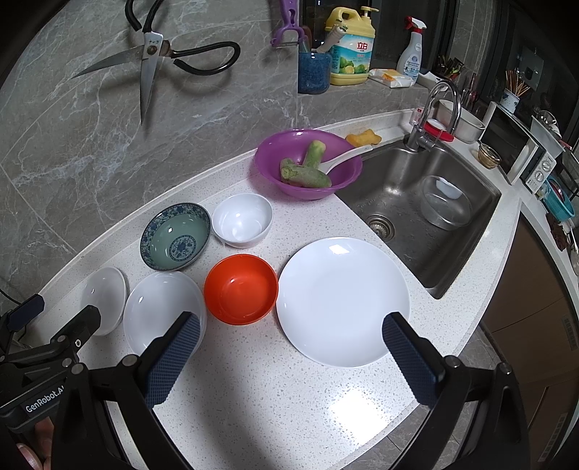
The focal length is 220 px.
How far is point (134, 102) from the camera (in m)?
0.23
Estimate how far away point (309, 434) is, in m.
0.19
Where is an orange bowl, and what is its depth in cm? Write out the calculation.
Location: (241, 289)
Edges: (203, 289), (278, 289)
Apparent span = 278 − 203 = 75 px
Actual span ≈ 10.0 cm
Distance from the camera = focal length × actual span ÷ apparent span = 220 × 10.0 ÷ 75 = 29.3 cm
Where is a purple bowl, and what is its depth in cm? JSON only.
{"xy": [309, 193], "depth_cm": 36.5}
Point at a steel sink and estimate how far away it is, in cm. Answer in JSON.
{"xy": [410, 244], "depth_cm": 65.9}
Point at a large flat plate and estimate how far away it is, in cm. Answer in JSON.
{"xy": [342, 300], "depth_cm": 28.1}
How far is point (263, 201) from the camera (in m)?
0.38
